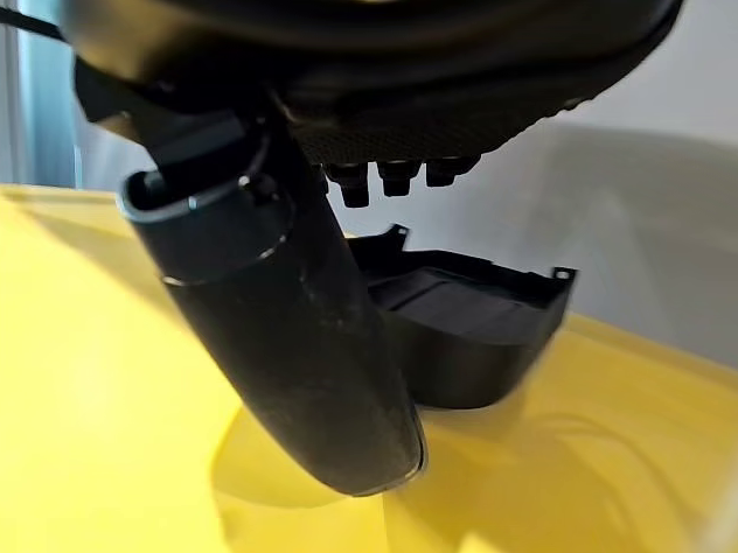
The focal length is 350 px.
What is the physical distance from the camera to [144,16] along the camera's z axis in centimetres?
4.3

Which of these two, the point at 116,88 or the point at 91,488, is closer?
the point at 116,88

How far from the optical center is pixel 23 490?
8.8 cm

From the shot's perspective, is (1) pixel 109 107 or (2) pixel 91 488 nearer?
(1) pixel 109 107

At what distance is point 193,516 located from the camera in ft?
0.296

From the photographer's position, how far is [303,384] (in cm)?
6.4

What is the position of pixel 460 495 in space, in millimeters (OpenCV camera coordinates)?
(29, 68, 108)

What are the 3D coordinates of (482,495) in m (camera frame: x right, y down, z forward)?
(0.036, 0.069, 0.109)

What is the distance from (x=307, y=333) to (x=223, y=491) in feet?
0.232

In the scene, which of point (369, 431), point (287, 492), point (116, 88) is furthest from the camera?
point (287, 492)

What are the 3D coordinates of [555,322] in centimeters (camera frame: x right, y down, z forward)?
(9.5, 2.4, 18.1)

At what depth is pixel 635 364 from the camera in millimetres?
237

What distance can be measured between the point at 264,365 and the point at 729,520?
0.523ft

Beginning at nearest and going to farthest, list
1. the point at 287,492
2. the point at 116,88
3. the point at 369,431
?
the point at 116,88
the point at 369,431
the point at 287,492

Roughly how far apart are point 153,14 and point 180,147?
0.016 m

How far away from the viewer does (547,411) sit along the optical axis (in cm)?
16.0

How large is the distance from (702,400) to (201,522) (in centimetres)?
25.6

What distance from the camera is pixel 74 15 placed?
0.044m

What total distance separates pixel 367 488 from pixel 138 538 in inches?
2.24

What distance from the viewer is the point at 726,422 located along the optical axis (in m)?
0.174

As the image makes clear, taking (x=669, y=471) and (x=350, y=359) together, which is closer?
(x=350, y=359)

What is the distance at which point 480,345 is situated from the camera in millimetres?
128

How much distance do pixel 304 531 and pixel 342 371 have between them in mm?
57
